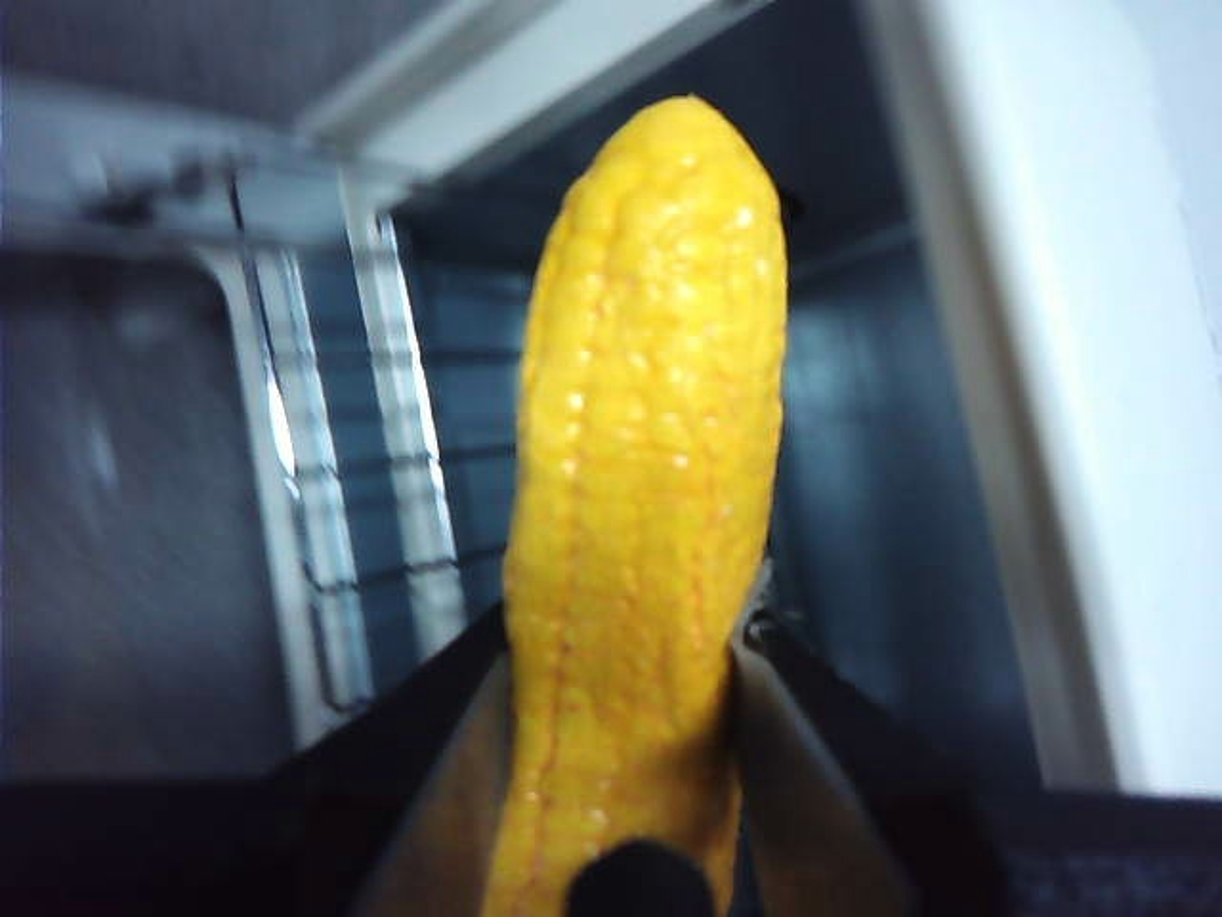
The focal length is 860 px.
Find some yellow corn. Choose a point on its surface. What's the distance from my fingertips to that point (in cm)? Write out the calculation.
Where the fingertips would meet: at (625, 622), depth ≈ 13.4 cm
Yellow corn: at (655, 333), depth ≈ 10.1 cm
Forward = object depth − fingertip depth = 10.1 − 13.4 = -3.3 cm
Right of the fingertips ≈ 0.4 cm
Down from the fingertips ≈ -4.0 cm
Total distance = √(forward² + right² + down²) = √((-3.3)² + 0.4² + (-4.0)²) = 5.2 cm
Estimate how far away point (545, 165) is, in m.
0.207
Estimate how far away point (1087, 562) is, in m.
0.125
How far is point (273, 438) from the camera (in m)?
0.237
